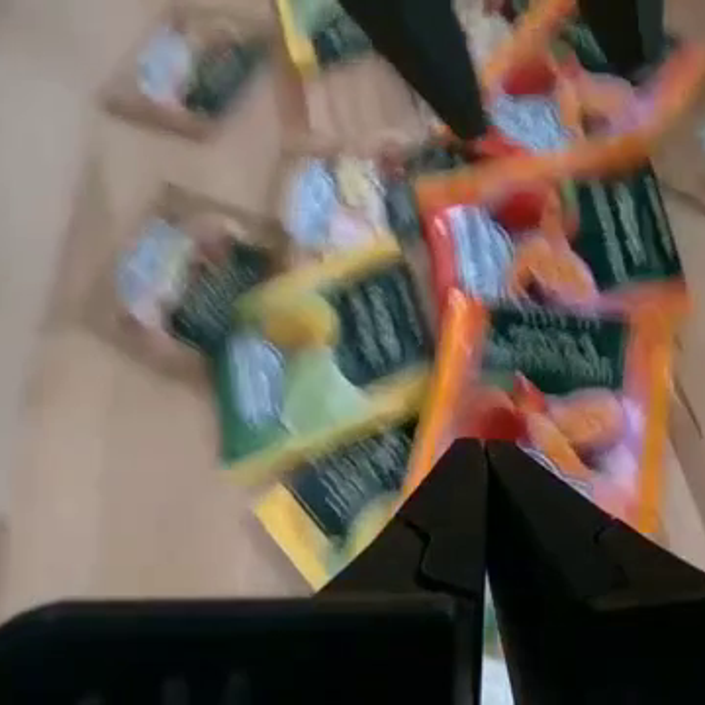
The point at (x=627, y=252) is 0 cm above the table.
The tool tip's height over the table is 7 cm.
